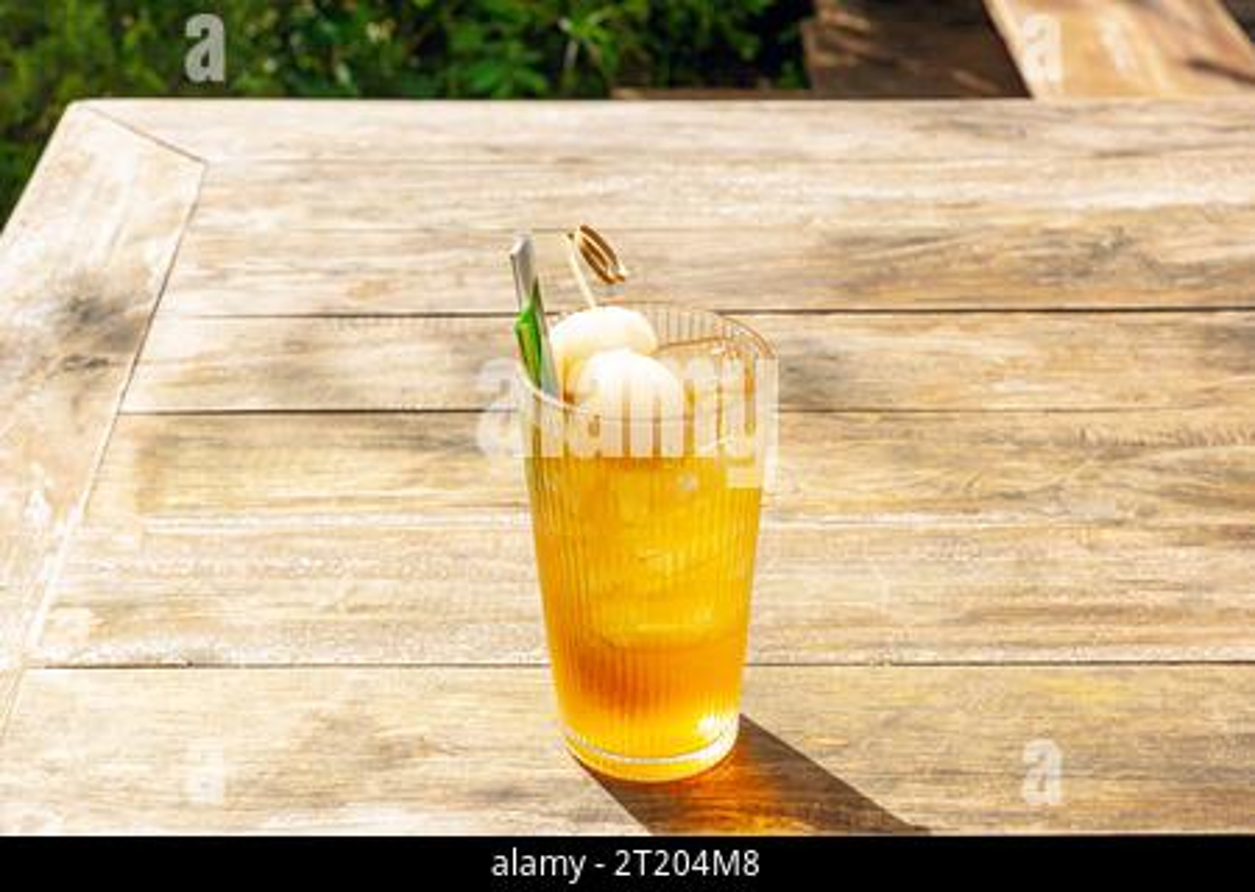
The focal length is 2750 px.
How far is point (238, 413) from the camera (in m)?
1.129
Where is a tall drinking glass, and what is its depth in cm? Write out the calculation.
Location: (653, 550)
Opposite edges: (631, 779), (676, 310)
Size in the image = sqrt((676 - 631)^2 + (779 - 310)^2) = 471 px
Actual size: about 15.5 cm
Depth = focal length * actual size / size in the image = 2750 * 15.5 / 471 = 90.5 cm
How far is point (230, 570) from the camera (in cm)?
102.6
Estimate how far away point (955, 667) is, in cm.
97.9
